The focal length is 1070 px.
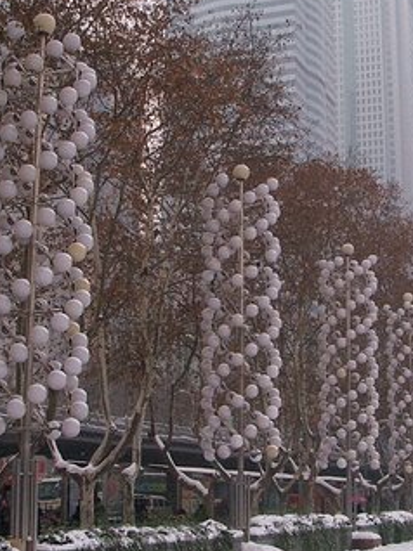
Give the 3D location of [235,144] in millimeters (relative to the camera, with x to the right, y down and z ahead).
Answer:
(714, -3267, 26700)

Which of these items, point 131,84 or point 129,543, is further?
point 131,84

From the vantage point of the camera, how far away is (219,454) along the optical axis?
25.1 m

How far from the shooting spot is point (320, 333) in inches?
1413

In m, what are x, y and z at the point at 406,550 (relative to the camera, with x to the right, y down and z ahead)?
(5.60, 7.68, 30.27)

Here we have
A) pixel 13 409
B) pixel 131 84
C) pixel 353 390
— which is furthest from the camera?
pixel 353 390

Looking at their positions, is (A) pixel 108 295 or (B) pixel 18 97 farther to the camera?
(A) pixel 108 295

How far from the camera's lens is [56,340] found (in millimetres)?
19487

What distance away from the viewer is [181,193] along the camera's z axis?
25.5 meters

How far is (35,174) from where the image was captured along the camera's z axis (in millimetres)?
16983

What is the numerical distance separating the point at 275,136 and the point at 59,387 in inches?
525

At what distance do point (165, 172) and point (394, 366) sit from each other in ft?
55.1

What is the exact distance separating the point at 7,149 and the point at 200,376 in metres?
9.79

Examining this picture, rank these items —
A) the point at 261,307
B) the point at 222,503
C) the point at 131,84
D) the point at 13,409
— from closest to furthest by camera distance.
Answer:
the point at 13,409
the point at 131,84
the point at 261,307
the point at 222,503

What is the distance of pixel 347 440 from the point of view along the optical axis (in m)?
31.2

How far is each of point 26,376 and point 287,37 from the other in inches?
563

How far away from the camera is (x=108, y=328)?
28.6 metres

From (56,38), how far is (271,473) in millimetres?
15440

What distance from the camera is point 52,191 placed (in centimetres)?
2167

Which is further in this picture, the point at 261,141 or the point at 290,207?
the point at 290,207

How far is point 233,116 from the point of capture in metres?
26.5

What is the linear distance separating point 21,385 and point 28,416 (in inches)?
59.9

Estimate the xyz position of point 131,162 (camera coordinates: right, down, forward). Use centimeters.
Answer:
(-161, -242, 2278)
